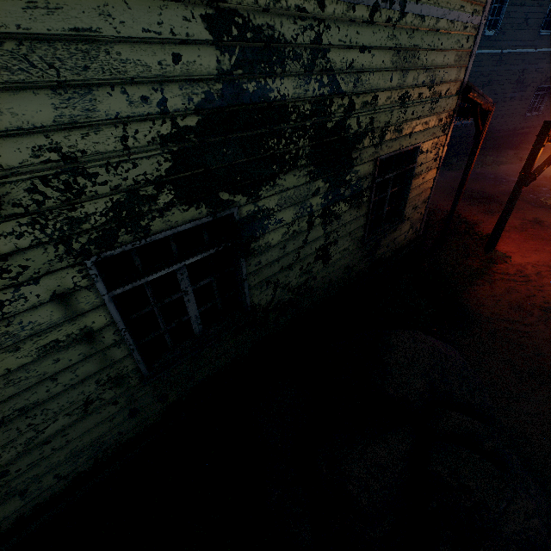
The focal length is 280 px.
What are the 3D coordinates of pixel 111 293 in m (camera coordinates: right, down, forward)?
(-1.36, 0.15, 2.29)

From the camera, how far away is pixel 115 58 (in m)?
1.73

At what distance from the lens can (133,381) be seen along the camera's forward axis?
2867mm

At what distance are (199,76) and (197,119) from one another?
11.3 inches

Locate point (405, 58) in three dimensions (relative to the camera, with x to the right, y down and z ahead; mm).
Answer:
(1720, -2874, 3656)

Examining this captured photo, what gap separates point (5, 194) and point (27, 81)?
2.11 feet

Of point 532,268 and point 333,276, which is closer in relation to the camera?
point 333,276

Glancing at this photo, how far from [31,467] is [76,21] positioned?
347 centimetres

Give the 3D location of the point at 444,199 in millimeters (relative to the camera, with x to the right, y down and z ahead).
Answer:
(7047, -3174, 11477)

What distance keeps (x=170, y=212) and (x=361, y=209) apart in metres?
3.19

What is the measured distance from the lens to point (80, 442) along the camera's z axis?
2746 mm

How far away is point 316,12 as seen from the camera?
8.23 feet

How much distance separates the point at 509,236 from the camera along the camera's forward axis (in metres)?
8.83

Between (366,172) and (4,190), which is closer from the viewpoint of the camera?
(4,190)

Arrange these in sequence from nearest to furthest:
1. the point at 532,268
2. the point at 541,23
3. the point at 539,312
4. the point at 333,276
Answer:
the point at 333,276
the point at 539,312
the point at 532,268
the point at 541,23

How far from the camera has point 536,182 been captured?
12609 mm

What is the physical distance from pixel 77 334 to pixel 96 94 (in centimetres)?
179

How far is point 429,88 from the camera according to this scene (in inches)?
173

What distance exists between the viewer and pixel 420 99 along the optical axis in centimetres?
435

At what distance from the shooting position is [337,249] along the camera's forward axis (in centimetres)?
451

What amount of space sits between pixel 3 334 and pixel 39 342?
0.22 metres

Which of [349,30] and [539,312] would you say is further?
[539,312]

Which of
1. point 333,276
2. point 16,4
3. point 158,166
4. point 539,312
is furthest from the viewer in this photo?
point 539,312
